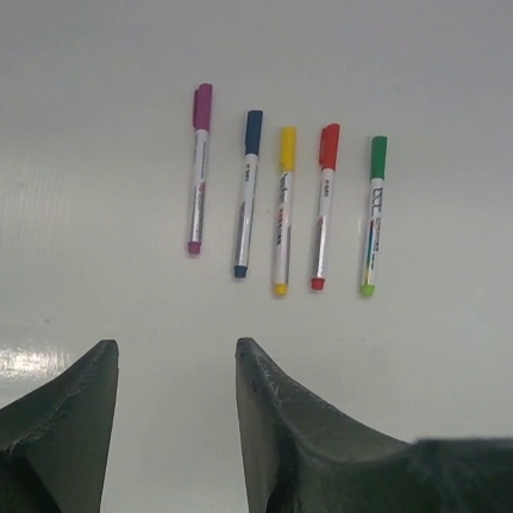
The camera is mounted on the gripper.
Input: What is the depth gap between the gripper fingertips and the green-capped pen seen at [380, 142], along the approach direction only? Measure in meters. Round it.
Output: 0.27 meters
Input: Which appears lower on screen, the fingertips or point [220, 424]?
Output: point [220, 424]
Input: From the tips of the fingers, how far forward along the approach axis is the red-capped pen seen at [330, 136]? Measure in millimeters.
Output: 261 millimeters
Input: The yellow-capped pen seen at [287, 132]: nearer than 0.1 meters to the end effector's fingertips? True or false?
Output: false
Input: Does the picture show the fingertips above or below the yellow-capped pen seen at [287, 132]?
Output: below
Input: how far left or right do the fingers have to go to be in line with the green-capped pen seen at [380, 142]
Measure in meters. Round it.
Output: right 0.16 meters
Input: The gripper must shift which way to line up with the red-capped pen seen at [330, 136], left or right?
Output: right
